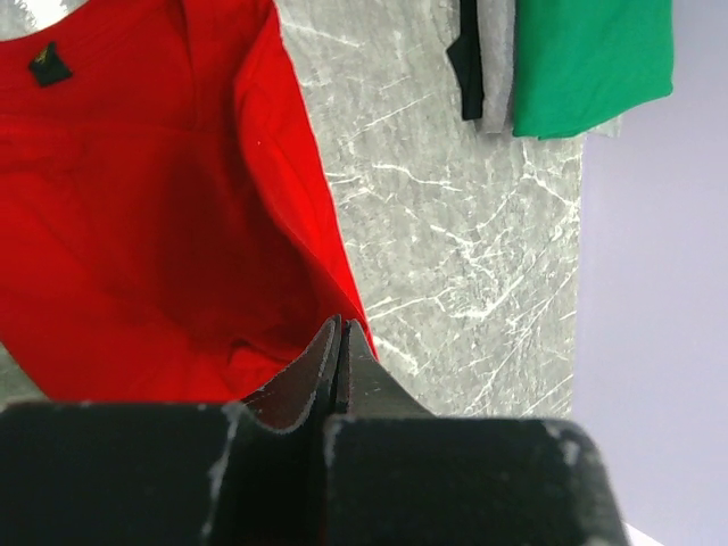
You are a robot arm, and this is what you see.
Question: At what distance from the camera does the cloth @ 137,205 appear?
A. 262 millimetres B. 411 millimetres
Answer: A

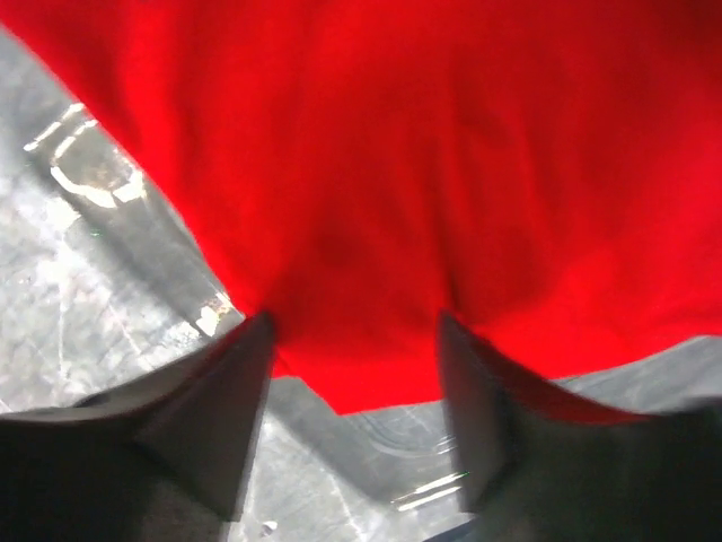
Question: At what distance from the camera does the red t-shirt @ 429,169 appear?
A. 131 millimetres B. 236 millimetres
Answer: A

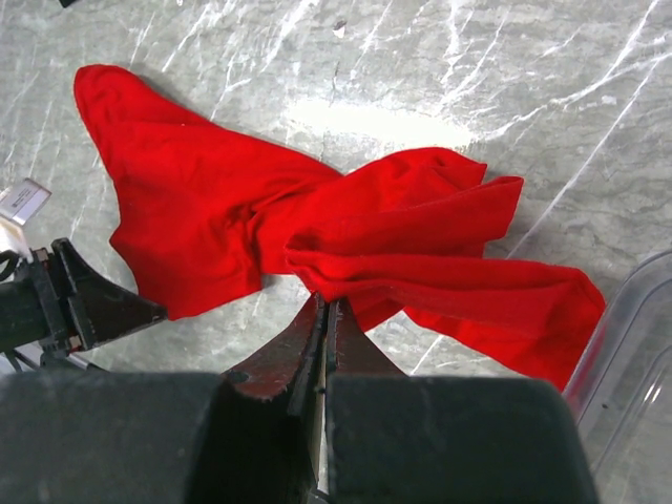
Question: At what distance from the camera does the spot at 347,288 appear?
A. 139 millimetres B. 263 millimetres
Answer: A

